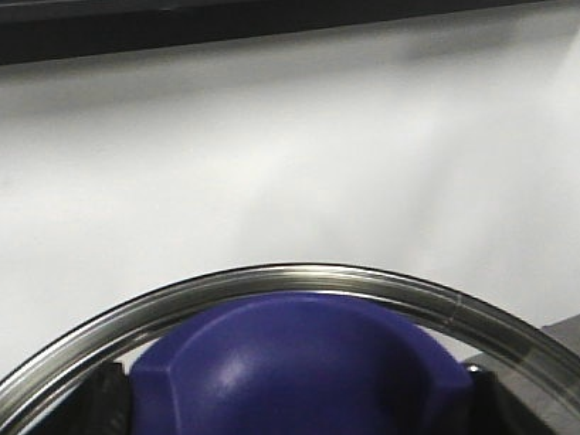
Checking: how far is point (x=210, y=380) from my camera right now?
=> Approximately 108 mm.
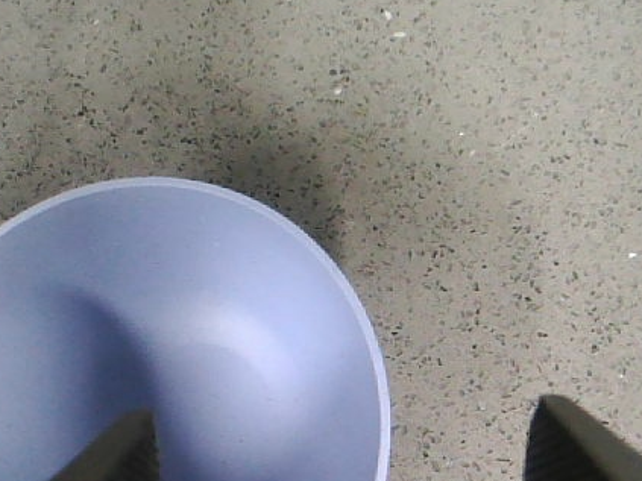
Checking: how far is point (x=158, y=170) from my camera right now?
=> Approximately 314 mm.
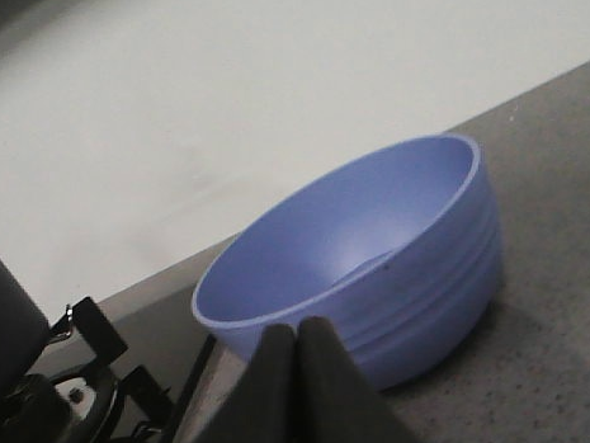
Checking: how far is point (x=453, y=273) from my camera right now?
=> Approximately 230 mm.
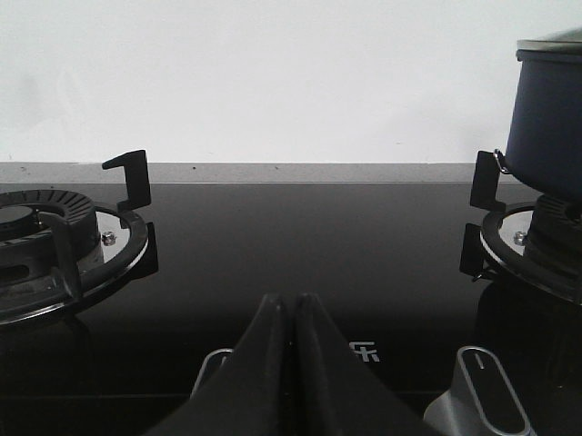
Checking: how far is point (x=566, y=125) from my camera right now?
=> Approximately 267 mm.
